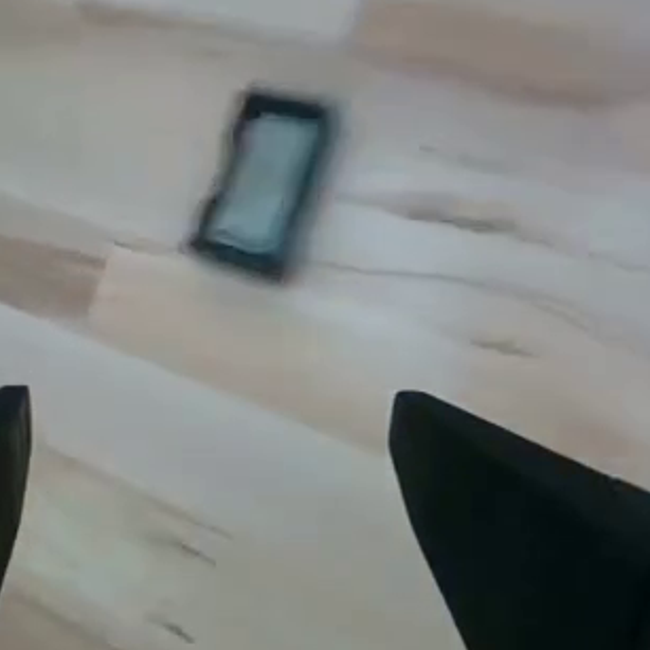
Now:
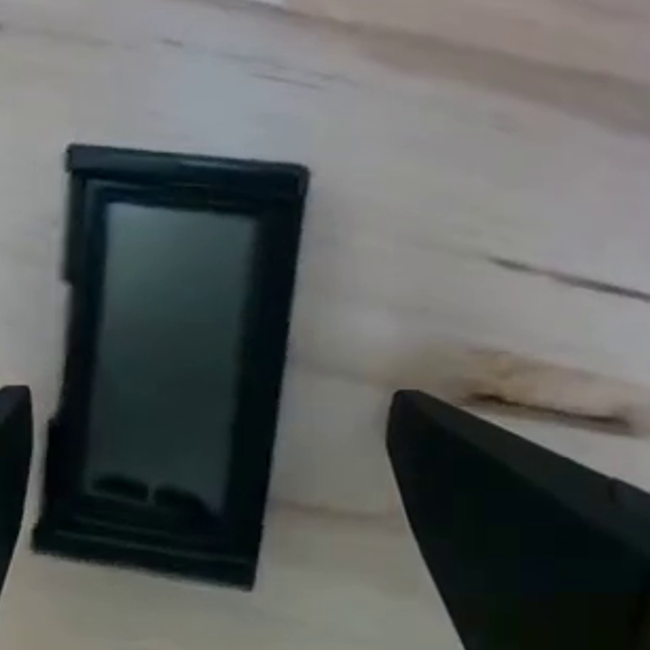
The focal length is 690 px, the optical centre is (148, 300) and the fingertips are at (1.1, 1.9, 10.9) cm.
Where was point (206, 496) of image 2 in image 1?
[260, 239]
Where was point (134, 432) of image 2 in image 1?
[243, 208]
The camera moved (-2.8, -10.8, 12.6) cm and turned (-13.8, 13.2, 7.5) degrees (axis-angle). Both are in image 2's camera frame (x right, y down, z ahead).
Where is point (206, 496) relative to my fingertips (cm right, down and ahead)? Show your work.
In image 1: (260, 239)
Lens distortion: small
Corrected for the turn = (260, 239) rotated by (13.8, -13.2, -7.5) degrees = (81, 61)
Parallax in y = 61 - 496 = -435 px
Pixels from centre = 61 - 300 = -239 px
Depth = (focal length * move down - pixels from centre * move ahead) / parallax = (690 * (-10.8) - (-239) * 12.6) / (-435) = (-7452 - (-3011.4)) / (-435) = -4440.6 / (-435) = 10.2 cm
Right of the camera = (x - centre x) * depth / focal length = (206 - 148) * 10.2 / 690 = 0.9 cm
Down from the camera = (y - centre y) * depth / focal length = (496 - 300) * 10.2 / 690 = 2.9 cm
From the fingertips = (right, down, depth) - fingertips = (0.9, 2.9, 10.2) - (1.1, 1.9, 10.9) = (-0.2, 1.0, -0.7) cm
Between the fingers? yes
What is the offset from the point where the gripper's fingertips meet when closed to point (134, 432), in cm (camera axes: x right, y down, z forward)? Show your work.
In image 1: (243, 208)
Lens distortion: small
Corrected for the turn = (243, 208) rotated by (13.8, -13.2, -7.5) degrees = (59, 28)
Parallax in y = 28 - 432 = -404 px
Pixels from centre = 28 - 300 = -272 px
Depth = (focal length * move down - pixels from centre * move ahead) / parallax = (690 * (-10.8) - (-272) * 12.6) / (-404) = (-7452 - (-3427.2)) / (-404) = -4024.8 / (-404) = 10.0 cm
Right of the camera = (x - centre x) * depth / focal length = (134 - 148) * 10.0 / 690 = -0.2 cm
Down from the camera = (y - centre y) * depth / focal length = (432 - 300) * 10.0 / 690 = 1.9 cm
From the fingertips = (right, down, depth) - fingertips = (-0.2, 1.9, 10.0) - (1.1, 1.9, 10.9) = (-1.3, 0.0, -0.9) cm
Between the fingers? yes
